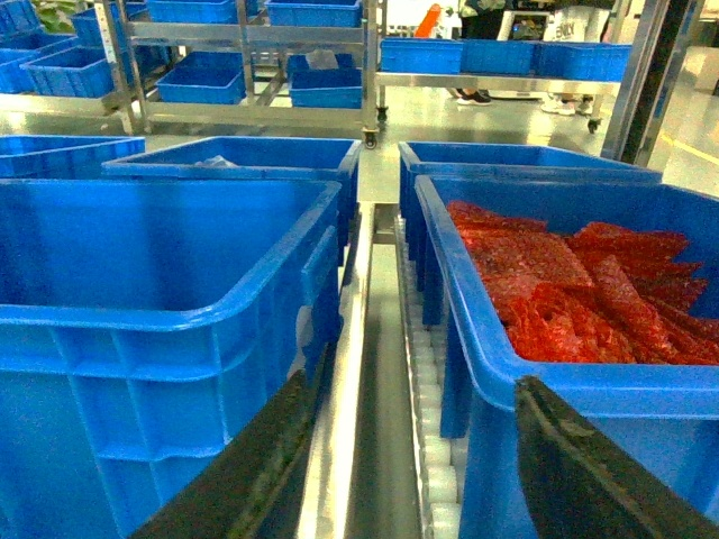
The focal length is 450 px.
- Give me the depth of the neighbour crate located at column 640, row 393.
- about 173 millimetres
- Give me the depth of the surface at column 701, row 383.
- about 179 millimetres
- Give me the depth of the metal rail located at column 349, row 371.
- about 484 millimetres
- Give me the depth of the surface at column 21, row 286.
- about 559 millimetres
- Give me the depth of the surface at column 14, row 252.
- about 541 millimetres
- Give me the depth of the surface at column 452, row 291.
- about 274 millimetres
